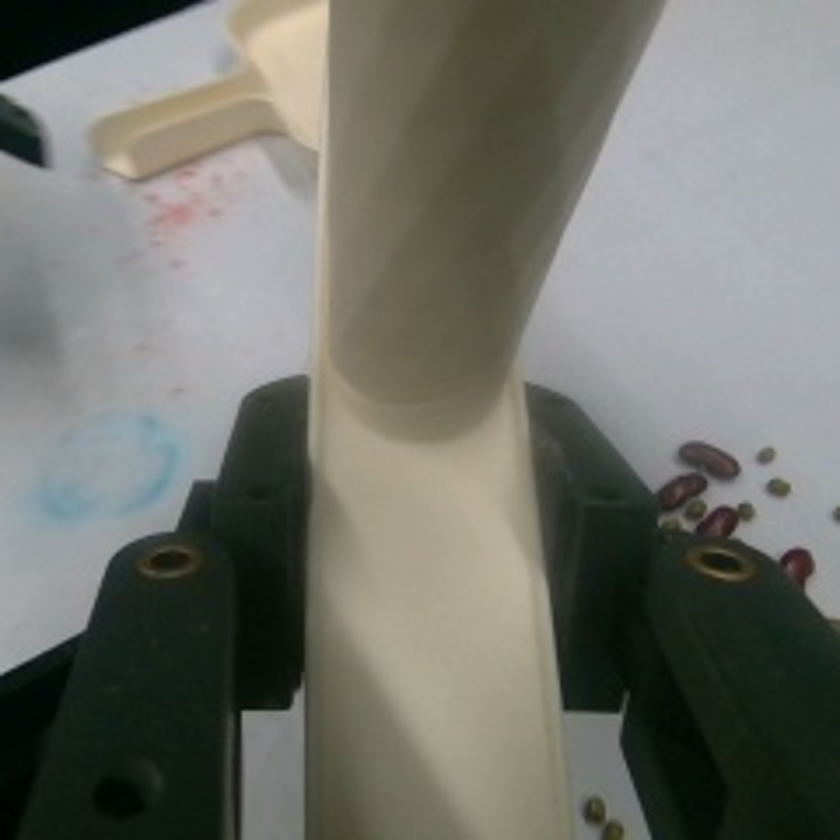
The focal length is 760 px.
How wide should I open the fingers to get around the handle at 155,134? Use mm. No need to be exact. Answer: roughly 29 millimetres
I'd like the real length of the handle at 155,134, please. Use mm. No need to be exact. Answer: roughly 82 millimetres
